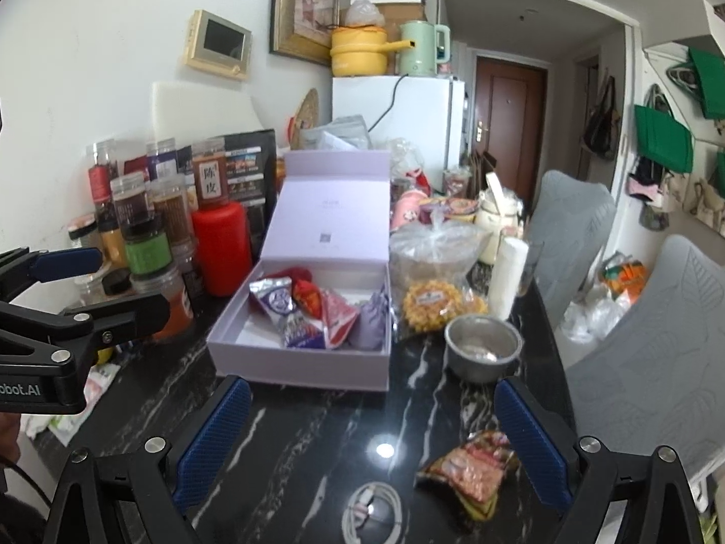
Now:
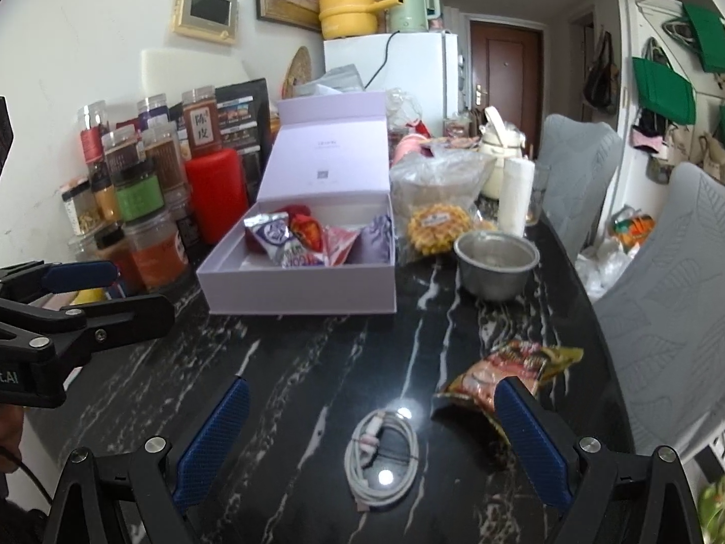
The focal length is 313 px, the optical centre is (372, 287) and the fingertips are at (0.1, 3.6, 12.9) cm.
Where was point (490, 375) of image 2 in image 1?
[464, 461]
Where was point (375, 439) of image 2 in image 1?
[366, 507]
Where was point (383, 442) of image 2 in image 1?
[373, 510]
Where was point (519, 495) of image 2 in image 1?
out of view
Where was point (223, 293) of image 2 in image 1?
[229, 360]
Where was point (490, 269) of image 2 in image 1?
[474, 360]
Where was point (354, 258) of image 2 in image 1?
[353, 337]
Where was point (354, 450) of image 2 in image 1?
[349, 516]
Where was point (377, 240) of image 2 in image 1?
[375, 319]
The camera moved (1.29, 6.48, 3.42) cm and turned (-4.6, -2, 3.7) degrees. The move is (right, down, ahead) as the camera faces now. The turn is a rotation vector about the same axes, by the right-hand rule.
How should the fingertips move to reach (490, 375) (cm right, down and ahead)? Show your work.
Same point in image 1: (464, 461)
Lens distortion: too large to triangulate
Depth ≈ 21.3 cm
Right of the camera ≈ 8.7 cm
Down from the camera ≈ 6.5 cm
Offset = (right, down, depth) - fingertips = (8.7, 6.5, 21.3) - (0.1, 3.6, 12.9) = (8.6, 2.9, 8.4) cm
Would closing now pinch that exact spot? no
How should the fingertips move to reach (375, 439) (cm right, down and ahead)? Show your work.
Same point in image 1: (366, 507)
Lens distortion: too large to triangulate
Depth ≈ 20.4 cm
Right of the camera ≈ 0.2 cm
Down from the camera ≈ 10.8 cm
Offset = (right, down, depth) - fingertips = (0.2, 10.8, 20.4) - (0.1, 3.6, 12.9) = (0.1, 7.2, 7.5) cm
Would closing now pinch that exact spot? no
